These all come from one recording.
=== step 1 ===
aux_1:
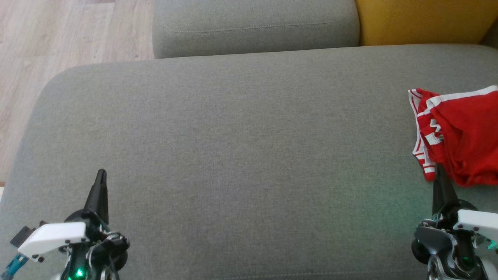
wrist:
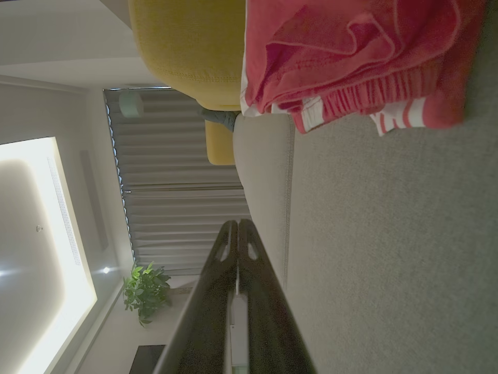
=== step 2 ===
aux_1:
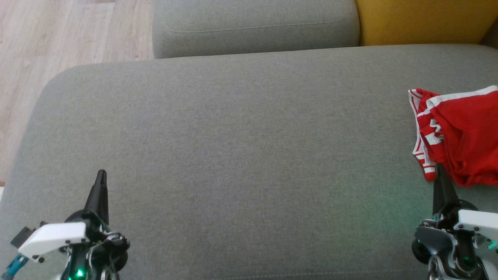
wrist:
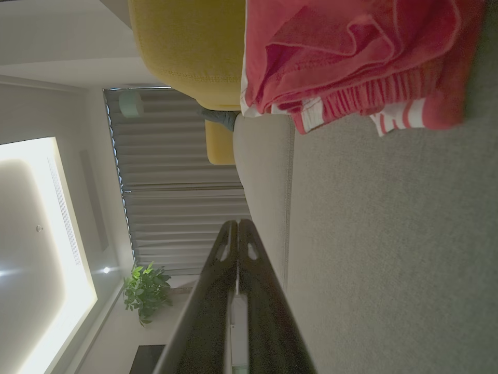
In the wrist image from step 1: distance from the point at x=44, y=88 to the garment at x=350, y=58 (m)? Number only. 3.48
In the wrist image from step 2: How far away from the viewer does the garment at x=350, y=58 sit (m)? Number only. 0.13
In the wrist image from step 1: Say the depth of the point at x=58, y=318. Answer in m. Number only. 2.62
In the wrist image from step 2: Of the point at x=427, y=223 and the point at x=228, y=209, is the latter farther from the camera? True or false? true
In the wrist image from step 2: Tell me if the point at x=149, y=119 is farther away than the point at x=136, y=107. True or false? true
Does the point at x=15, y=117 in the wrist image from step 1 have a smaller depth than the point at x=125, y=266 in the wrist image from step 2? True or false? true
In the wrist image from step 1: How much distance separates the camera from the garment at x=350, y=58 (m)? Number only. 0.13
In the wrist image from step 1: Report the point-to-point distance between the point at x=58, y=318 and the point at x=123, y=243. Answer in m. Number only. 1.58
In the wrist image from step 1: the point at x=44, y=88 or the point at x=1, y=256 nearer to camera point at x=1, y=256
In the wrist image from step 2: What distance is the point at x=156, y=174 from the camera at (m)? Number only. 3.90
